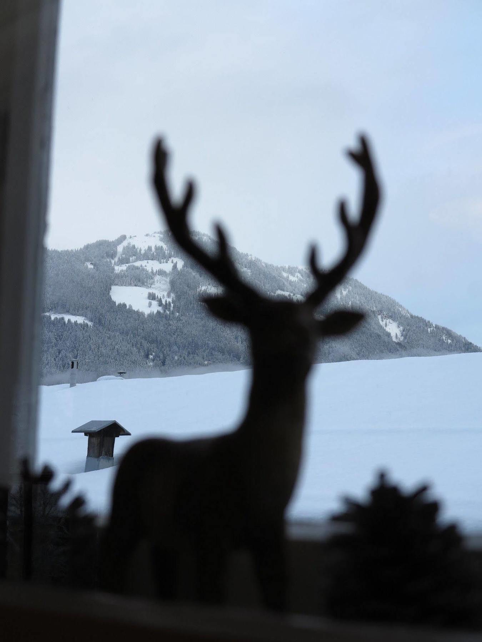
the deer body at 247,455 tip-to-tip length ... 8.5 inches.
